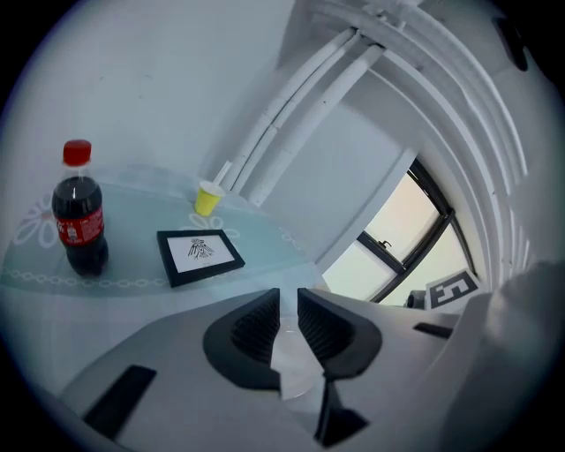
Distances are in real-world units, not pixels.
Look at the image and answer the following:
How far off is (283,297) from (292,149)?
0.597 metres

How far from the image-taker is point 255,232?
17.48 inches

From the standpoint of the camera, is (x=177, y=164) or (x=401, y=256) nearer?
(x=177, y=164)

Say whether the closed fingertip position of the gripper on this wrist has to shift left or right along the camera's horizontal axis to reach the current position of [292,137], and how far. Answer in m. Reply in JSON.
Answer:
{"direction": "right", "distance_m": 0.035}

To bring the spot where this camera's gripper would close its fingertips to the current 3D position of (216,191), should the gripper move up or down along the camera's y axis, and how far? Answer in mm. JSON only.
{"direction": "up", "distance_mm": 149}

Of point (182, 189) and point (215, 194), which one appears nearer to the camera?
point (215, 194)

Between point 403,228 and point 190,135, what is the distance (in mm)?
1835

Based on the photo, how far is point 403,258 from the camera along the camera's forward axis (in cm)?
115.4

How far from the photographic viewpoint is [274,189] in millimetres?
828

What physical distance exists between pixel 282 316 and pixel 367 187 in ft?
2.786

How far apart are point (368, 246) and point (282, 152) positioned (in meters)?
1.104

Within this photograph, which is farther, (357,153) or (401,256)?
(401,256)

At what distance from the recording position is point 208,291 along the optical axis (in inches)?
7.57

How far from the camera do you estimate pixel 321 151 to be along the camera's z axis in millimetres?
721

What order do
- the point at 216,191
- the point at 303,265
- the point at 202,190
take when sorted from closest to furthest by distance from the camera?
the point at 202,190 < the point at 216,191 < the point at 303,265

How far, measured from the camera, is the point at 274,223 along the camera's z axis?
616 millimetres

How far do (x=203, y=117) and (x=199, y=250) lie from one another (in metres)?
0.723

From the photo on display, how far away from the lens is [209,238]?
27.6cm

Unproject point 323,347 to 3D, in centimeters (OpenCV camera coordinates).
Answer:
(2.4, 7.3, 6.2)

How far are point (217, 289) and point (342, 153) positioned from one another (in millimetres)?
878

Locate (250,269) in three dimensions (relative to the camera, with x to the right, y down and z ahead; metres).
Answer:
(-0.076, 0.100, 0.294)

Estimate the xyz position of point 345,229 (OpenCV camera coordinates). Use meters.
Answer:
(0.417, 0.019, 0.847)

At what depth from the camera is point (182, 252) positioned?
0.205 metres

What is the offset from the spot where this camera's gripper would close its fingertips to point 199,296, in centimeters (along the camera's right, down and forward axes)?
(-13.9, 5.7, 6.7)

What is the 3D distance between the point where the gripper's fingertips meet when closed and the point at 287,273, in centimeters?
27.1

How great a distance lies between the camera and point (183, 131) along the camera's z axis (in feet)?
1.581

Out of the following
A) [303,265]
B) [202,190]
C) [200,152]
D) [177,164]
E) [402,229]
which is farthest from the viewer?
[402,229]
